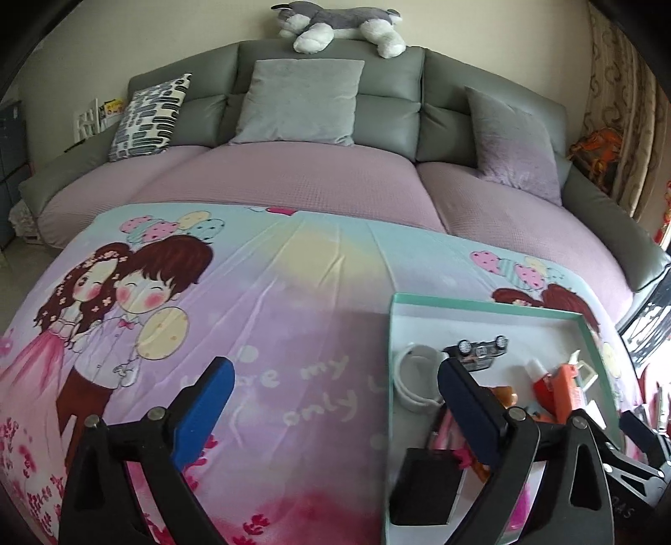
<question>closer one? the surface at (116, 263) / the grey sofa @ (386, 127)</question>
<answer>surface at (116, 263)</answer>
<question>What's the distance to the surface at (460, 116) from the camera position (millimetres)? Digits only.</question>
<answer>731</answer>
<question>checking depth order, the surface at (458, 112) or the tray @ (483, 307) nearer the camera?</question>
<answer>tray @ (483, 307)</answer>
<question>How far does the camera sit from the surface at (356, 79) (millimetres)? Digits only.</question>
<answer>686</answer>
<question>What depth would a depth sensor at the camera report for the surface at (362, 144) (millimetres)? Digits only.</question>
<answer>795</answer>
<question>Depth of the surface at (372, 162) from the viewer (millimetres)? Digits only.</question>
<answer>634</answer>
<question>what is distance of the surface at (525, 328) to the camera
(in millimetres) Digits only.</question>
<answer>248</answer>
